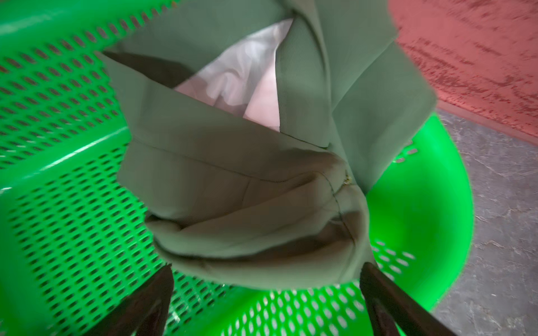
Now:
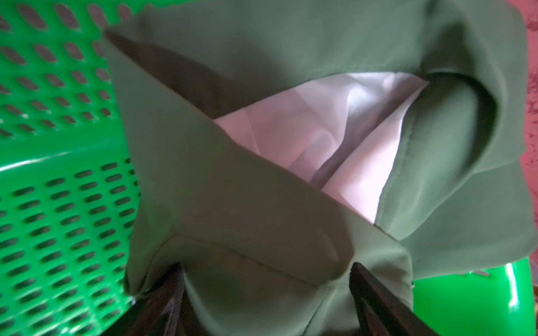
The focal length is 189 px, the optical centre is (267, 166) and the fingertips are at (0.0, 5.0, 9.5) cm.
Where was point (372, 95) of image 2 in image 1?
[265, 44]
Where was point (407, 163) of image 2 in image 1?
[284, 78]
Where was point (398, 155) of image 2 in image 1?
[277, 75]
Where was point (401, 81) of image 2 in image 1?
[282, 27]
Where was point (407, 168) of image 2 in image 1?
[287, 81]
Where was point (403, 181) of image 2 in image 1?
[290, 91]
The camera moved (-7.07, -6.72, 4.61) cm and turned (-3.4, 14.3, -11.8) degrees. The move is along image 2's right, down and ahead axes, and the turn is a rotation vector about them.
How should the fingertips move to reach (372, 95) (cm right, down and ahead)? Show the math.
In image 1: (265, 44)
Lens distortion: small
Corrected for the turn = (265, 44) rotated by (3.4, -14.3, 11.8) degrees = (244, 22)
Parallax in x = 244 - 372 = -128 px
Pixels from centre = 244 - 267 = -23 px
Depth = (focal length · move right - pixels from centre · move ahead) / parallax = (189 · (-7.07) - (-23) · 4.61) / (-128) = (-1336.23 - (-106.03)) / (-128) = -1230.2 / (-128) = 9.6 cm
Right of the camera ≈ 5.4 cm
Down from the camera ≈ -3.4 cm
From the fingertips = (right, down, depth) - fingertips = (5.4, -3.4, 9.6) - (0.0, 5.0, 9.5) = (5.4, -8.4, 0.1) cm
Would closing now pinch that exact spot? no
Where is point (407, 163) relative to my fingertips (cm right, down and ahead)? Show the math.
In image 1: (284, 78)
Lens distortion: small
Corrected for the turn = (284, 78) rotated by (3.4, -14.3, 11.8) degrees = (256, 65)
Parallax in x = 256 - 407 = -151 px
Pixels from centre = 256 - 267 = -11 px
Depth = (focal length · move right - pixels from centre · move ahead) / parallax = (189 · (-7.07) - (-11) · 4.61) / (-151) = (-1336.23 - (-50.71)) / (-151) = -1285.52 / (-151) = 8.5 cm
Right of the camera = (x - centre x) · depth / focal length = (407 - 267) · 8.5 / 189 = 6.3 cm
Down from the camera = (y - centre y) · depth / focal length = (163 - 166) · 8.5 / 189 = -0.1 cm
From the fingertips = (right, down, depth) - fingertips = (6.3, -0.1, 8.5) - (0.0, 5.0, 9.5) = (6.3, -5.1, -1.0) cm
Would closing now pinch that exact spot? no
